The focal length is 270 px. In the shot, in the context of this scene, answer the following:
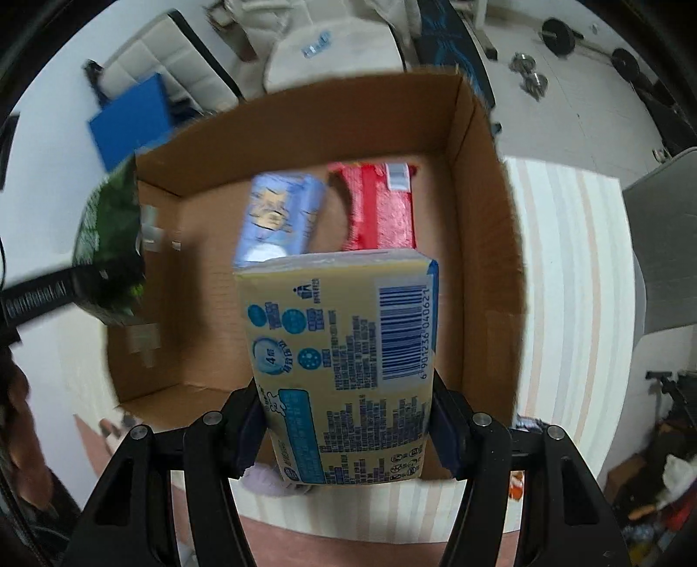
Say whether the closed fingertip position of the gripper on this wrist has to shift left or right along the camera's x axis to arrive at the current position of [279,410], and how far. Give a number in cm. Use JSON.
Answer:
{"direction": "left", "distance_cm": 2.4}

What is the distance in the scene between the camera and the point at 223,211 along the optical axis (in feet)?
0.81

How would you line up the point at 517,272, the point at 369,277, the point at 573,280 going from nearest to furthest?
the point at 369,277
the point at 517,272
the point at 573,280

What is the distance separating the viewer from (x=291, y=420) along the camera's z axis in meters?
0.09

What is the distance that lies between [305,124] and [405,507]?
1.147ft

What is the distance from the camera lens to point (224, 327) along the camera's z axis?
0.25m

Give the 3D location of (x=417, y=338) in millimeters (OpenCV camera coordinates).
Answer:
(21, 13, 78)

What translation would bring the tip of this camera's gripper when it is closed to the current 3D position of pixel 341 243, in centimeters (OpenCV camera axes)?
(-0.5, -7.6, 7.9)

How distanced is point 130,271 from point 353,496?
0.27m

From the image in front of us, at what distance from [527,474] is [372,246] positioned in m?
0.15

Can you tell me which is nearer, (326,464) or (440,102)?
(326,464)

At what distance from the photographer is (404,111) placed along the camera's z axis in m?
0.15

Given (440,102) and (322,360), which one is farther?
(440,102)

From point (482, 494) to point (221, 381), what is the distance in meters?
0.26

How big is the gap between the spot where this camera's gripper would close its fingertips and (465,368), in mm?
114

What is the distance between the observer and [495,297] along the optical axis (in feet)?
0.45

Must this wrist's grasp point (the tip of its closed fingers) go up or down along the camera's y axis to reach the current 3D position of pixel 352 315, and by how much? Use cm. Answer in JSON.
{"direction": "up", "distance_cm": 3.0}

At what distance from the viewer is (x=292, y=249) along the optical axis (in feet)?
0.63

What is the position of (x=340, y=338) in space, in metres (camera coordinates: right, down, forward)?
(-0.002, 0.013, 0.078)

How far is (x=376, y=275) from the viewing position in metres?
0.07

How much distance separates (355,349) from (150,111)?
82.7 cm

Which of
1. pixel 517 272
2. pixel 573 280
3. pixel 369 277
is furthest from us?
pixel 573 280

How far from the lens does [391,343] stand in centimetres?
7.8

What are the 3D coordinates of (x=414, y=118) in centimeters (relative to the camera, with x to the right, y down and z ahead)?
(4.9, -12.5, 15.9)

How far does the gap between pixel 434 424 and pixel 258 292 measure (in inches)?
3.01

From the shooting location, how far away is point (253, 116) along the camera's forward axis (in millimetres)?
154

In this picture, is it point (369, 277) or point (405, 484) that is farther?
point (405, 484)
